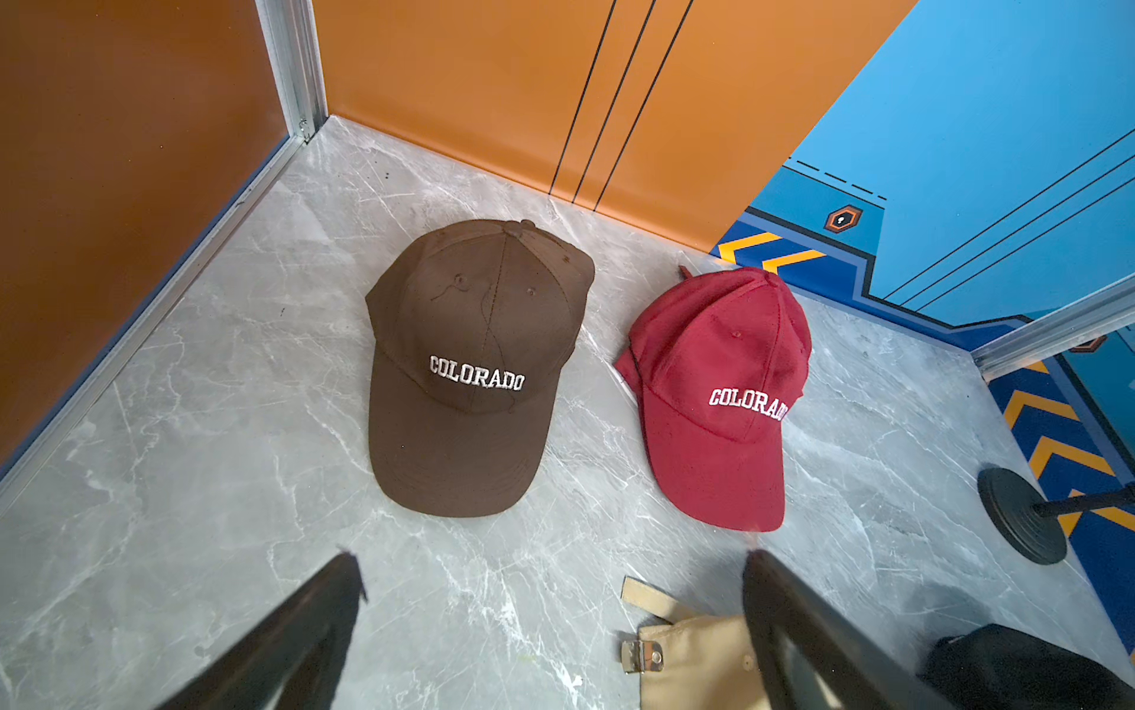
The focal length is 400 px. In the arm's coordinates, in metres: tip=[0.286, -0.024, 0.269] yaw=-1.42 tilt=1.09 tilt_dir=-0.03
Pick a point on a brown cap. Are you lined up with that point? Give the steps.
Brown cap: pixel (479, 299)
Spot straight below the gripper: (446, 614)
Offset right in the image ≈ -0.015 m, after correcting for the viewing angle (in raw pixels, the point is right of the landing spot)
Offset up in the image ≈ 0.179 m
Image right, in the arm's axes = (cos(yaw), sin(yaw)) = (cos(-1.42), sin(-1.42)) = (0.150, -0.989)
Image up, in the arm's axes = (-sin(yaw), cos(yaw)) = (0.989, 0.150)
Move = offset right × image right + offset up × image up = -0.015 × (0.150, -0.989) + 0.179 × (0.989, 0.150) = (0.175, 0.042) m
Target = tip + move = (0.286, -0.024) + (0.175, 0.042) = (0.461, 0.018) m
Distance to move = √(0.175² + 0.042²) = 0.180 m
Lined up (within 0.02 m)? 0.180 ≥ 0.02, so no
